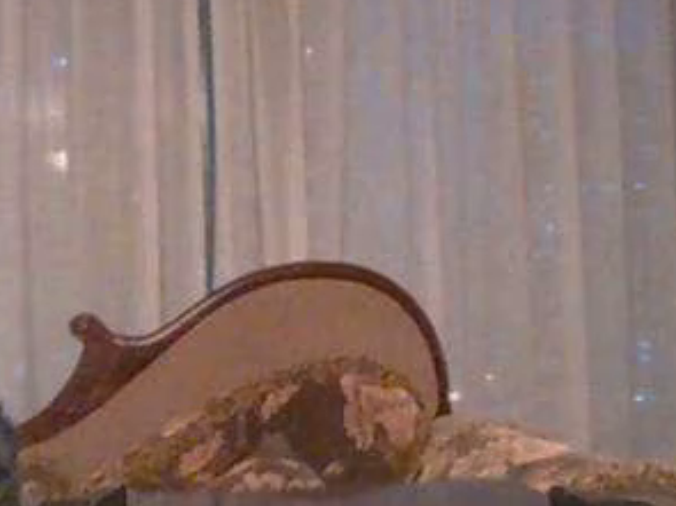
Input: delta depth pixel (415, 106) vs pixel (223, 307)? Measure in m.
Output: 0.81
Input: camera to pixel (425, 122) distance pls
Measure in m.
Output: 2.85
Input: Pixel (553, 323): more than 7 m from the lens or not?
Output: Nope
